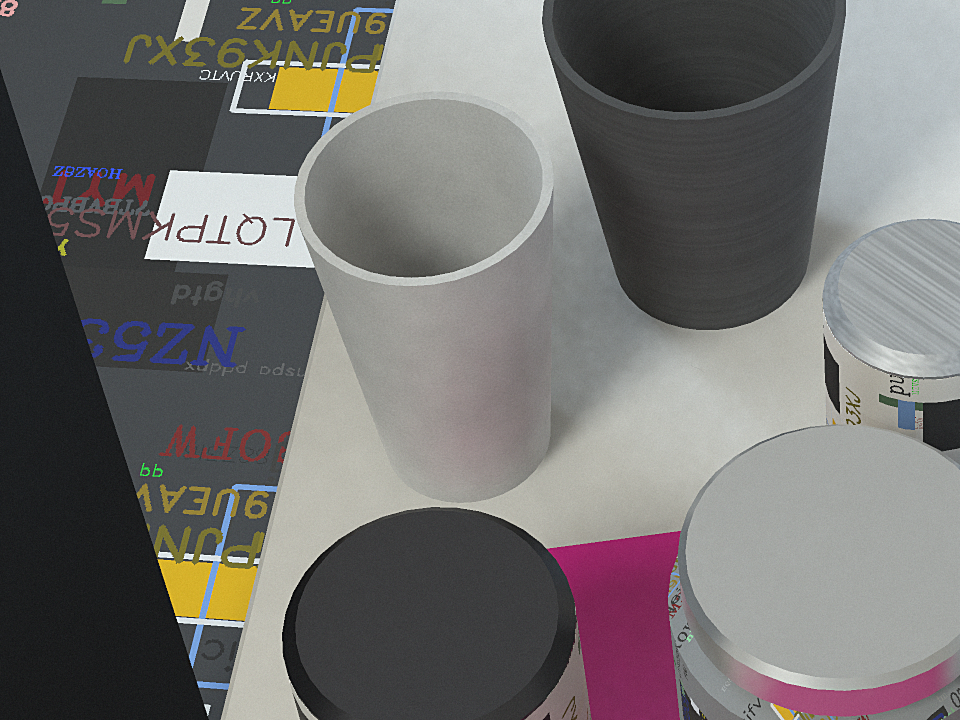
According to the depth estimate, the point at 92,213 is 188.0 cm from the camera.
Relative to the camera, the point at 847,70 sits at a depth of 103.0 cm.
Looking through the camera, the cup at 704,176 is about 89.7 cm away.
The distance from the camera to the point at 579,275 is 98.6 cm.
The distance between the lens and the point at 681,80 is 97.1 cm.
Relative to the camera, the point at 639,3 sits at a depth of 94.6 cm.
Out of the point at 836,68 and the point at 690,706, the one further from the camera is the point at 836,68.
